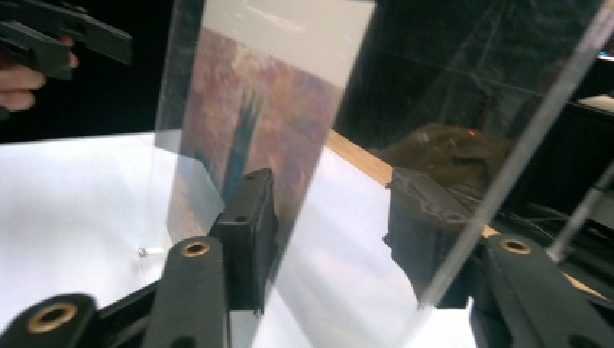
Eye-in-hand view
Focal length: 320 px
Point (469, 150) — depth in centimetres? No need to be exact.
7 centimeters.

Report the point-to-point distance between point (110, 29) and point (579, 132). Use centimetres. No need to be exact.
175 centimeters.

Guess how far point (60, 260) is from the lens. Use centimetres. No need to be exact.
29 centimeters.

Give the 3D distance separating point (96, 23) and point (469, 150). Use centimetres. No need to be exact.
31 centimeters.

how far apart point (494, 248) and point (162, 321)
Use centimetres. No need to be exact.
6 centimeters.

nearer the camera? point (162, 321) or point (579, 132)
Point (162, 321).

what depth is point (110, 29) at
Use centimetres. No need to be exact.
26 centimeters.

